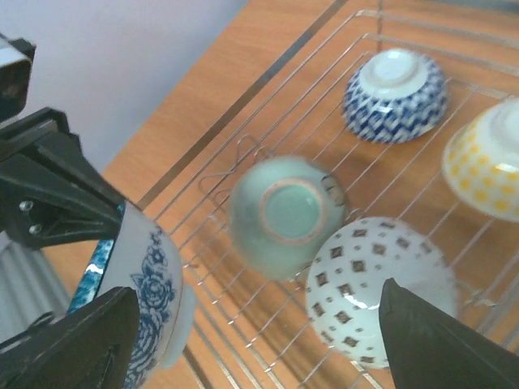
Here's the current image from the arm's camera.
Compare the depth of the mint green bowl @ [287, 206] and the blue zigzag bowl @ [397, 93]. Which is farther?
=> I'd go with the blue zigzag bowl.
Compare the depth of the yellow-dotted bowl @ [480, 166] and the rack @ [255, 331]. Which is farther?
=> I'd go with the rack.
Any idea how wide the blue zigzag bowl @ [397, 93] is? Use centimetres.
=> It's about 10.4cm across.
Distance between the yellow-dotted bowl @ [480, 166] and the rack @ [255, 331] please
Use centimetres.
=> Best guess: 26.6cm.
